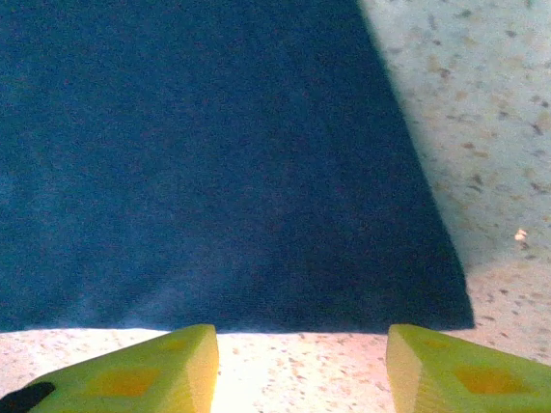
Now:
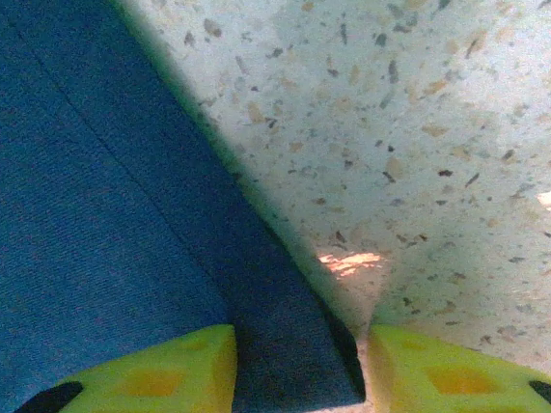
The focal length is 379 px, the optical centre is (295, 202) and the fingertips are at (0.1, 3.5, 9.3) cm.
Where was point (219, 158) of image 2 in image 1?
[392, 99]
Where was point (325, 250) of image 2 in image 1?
[461, 190]
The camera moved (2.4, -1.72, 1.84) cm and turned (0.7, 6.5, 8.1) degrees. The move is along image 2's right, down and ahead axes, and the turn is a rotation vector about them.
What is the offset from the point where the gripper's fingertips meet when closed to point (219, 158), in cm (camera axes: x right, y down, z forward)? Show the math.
Match in image 1: (392, 99)
Lens distortion: small
Without the rotation = (392, 99) rotated by (-0.7, -6.5, -8.1) degrees = (333, 97)
Parallax in x = 333 - 219 = 114 px
Pixels from centre = 333 - 295 = 38 px
Depth = (focal length · move right - pixels from centre · move ahead) / parallax = (379 · 2.4 - 38 · 1.84) / 114 = (909.6 - 69.92) / 114 = 839.68 / 114 = 7.4 cm
Right of the camera = (x - centre x) · depth / focal length = (219 - 295) · 7.4 / 379 = -1.5 cm
Down from the camera = (y - centre y) · depth / focal length = (158 - 202) · 7.4 / 379 = -0.9 cm
Offset = (right, down, depth) - fingertips = (-1.5, -0.9, 7.4) - (0.1, 3.5, 9.3) = (-1.6, -4.4, -1.9) cm
Would closing now pinch that exact spot? no
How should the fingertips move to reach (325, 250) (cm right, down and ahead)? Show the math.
Match in image 1: (461, 190)
Lens distortion: small
Without the rotation = (461, 190) rotated by (-0.7, -6.5, -8.1) degrees = (409, 176)
Parallax in x = 409 - 325 = 84 px
Pixels from centre = 409 - 295 = 114 px
Depth = (focal length · move right - pixels from centre · move ahead) / parallax = (379 · 2.4 - 114 · 1.84) / 84 = (909.6 - 209.76) / 84 = 699.84 / 84 = 8.3 cm
Right of the camera = (x - centre x) · depth / focal length = (325 - 295) · 8.3 / 379 = 0.7 cm
Down from the camera = (y - centre y) · depth / focal length = (250 - 202) · 8.3 / 379 = 1.1 cm
Offset = (right, down, depth) - fingertips = (0.7, 1.1, 8.3) - (0.1, 3.5, 9.3) = (0.6, -2.4, -1.0) cm
Would closing now pinch that exact spot? no
